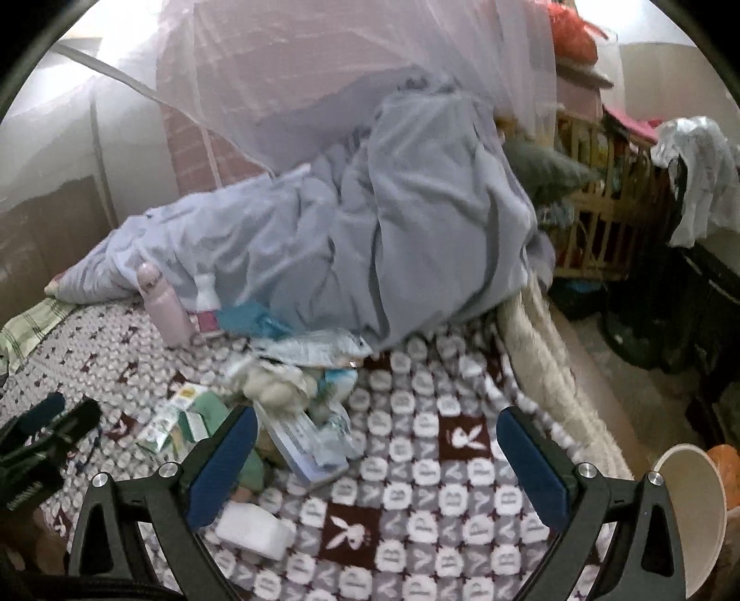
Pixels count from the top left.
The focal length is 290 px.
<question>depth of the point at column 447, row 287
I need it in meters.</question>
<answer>Roughly 0.301 meters</answer>
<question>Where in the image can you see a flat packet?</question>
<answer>column 315, row 443</answer>
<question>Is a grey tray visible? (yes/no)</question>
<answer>No</answer>
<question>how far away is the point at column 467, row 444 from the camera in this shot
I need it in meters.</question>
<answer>Roughly 0.246 meters</answer>
